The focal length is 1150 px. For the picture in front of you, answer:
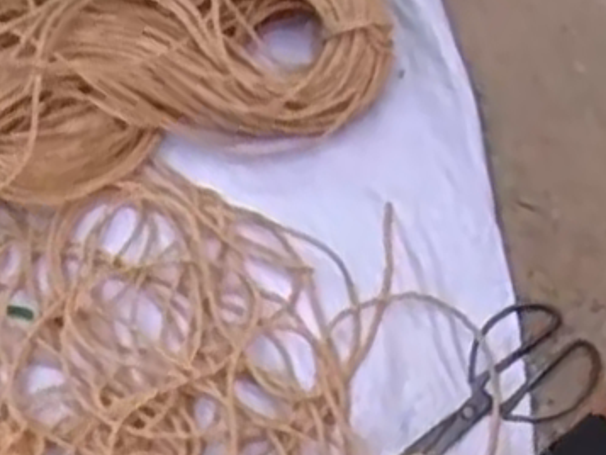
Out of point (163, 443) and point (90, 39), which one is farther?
point (90, 39)

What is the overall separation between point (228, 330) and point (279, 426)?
109 mm

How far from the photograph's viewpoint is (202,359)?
1004mm

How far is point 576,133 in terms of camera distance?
111.9 centimetres

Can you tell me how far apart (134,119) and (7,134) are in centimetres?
12.7

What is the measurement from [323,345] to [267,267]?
0.343 feet

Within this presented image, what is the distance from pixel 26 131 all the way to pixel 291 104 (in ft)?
0.81

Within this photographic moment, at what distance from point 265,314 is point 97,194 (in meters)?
0.20

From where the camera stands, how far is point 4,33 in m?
1.14

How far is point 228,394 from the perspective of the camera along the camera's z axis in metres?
0.97

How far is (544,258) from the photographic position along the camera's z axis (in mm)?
1033

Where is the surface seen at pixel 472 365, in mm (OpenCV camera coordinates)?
(148, 121, 989)

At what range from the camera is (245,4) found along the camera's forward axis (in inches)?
45.77

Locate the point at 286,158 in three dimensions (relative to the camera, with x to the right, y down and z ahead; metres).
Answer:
(-0.016, -0.066, 1.136)

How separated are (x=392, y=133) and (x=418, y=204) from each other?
0.275ft

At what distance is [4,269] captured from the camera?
1095mm

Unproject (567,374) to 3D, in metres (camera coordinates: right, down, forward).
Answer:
(0.227, 0.125, 0.964)

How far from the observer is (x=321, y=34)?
1157 mm

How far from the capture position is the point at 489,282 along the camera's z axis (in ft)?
3.36
